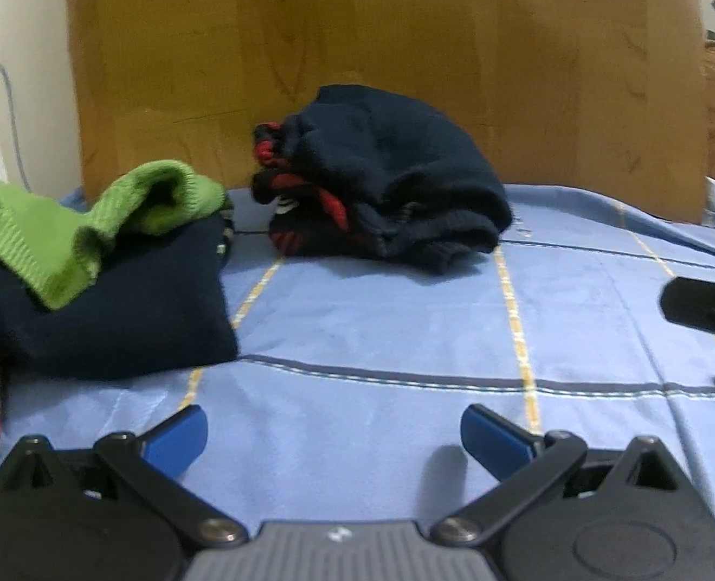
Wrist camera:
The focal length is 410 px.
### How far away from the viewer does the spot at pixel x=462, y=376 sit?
17.8 centimeters.

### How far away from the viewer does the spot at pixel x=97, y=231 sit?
16.8 centimeters.

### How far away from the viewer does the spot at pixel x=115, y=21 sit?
33.2 centimeters.

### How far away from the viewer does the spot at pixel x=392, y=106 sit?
31.6 centimeters.

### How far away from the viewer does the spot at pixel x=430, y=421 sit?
15.8 centimeters.

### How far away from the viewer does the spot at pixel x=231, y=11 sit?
33.4 centimeters.

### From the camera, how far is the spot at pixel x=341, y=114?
30.2 centimeters.

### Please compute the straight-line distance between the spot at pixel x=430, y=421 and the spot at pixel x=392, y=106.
26.2 centimeters.

